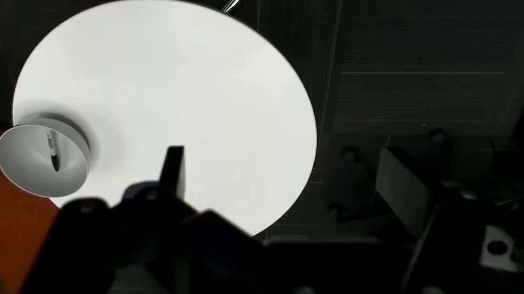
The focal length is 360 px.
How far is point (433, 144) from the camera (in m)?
1.565
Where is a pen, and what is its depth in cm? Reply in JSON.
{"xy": [53, 152], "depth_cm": 73.5}
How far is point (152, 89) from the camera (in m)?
0.661
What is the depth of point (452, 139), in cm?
156.3
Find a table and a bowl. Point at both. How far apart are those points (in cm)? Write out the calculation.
Table: pixel (171, 83), depth ≈ 65.4 cm
Bowl: pixel (27, 159), depth ≈ 74.2 cm
Offset in the image plane ≈ 34.1 cm
Depth offset = 74.2 − 65.4 = 8.8 cm
Straight-line distance = √(offset in the image plane² + depth offset²) = √(34.1² + 8.8²) = 35.2 cm
